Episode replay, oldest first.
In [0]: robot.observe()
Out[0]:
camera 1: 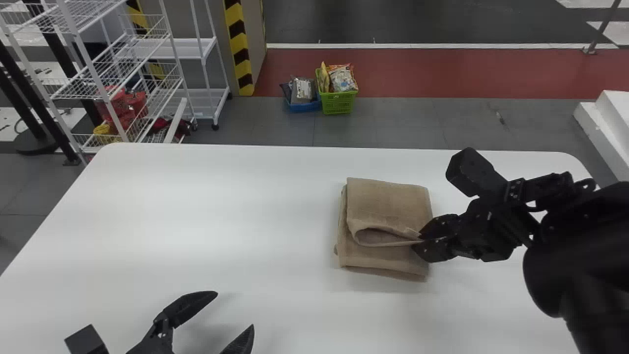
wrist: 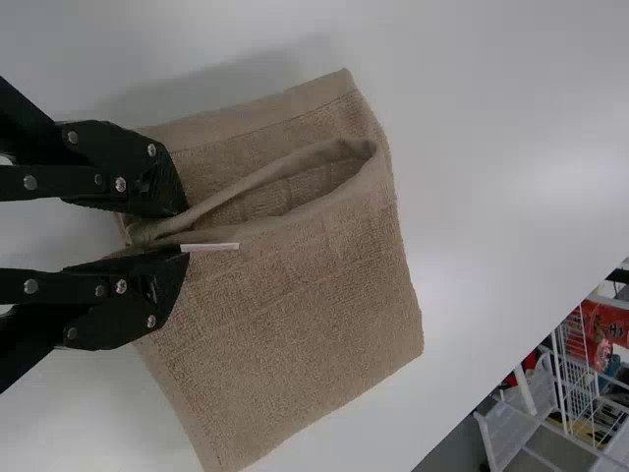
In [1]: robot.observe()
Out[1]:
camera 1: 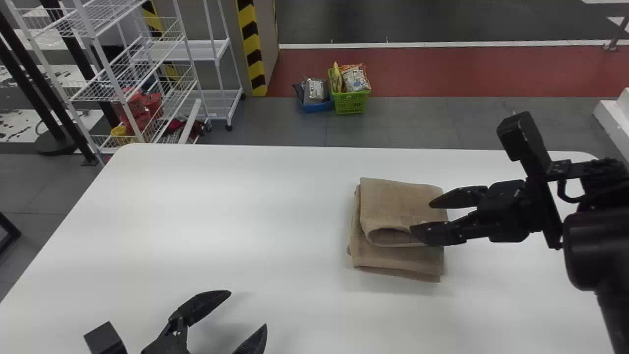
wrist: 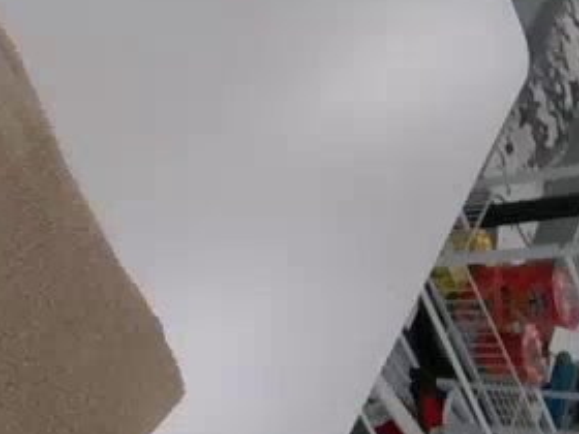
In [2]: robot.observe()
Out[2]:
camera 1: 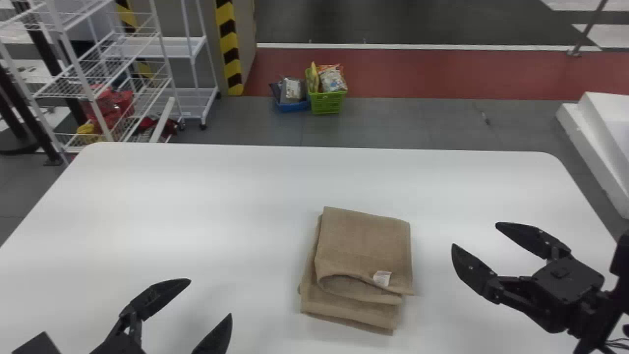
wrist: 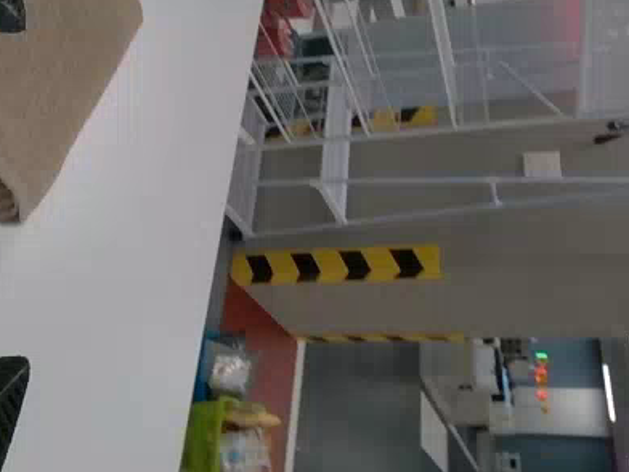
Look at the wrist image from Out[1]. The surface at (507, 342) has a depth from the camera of 1.62m.
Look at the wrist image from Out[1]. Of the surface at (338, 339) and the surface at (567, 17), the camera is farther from the surface at (567, 17).
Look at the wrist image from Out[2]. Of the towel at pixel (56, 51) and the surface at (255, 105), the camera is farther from the surface at (255, 105).
